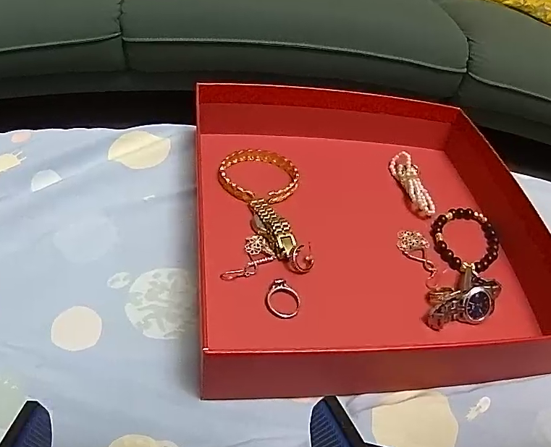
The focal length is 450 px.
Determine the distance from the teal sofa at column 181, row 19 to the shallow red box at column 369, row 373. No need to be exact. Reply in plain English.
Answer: A string stretched from the teal sofa at column 181, row 19 to the shallow red box at column 369, row 373 would measure 76 cm.
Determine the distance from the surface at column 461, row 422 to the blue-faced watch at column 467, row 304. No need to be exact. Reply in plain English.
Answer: A string stretched from the surface at column 461, row 422 to the blue-faced watch at column 467, row 304 would measure 8 cm.
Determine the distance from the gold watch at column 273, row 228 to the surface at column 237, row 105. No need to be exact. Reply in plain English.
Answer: A string stretched from the gold watch at column 273, row 228 to the surface at column 237, row 105 would measure 13 cm.
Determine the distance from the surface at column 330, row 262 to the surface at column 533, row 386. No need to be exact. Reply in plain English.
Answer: A string stretched from the surface at column 330, row 262 to the surface at column 533, row 386 would measure 16 cm.
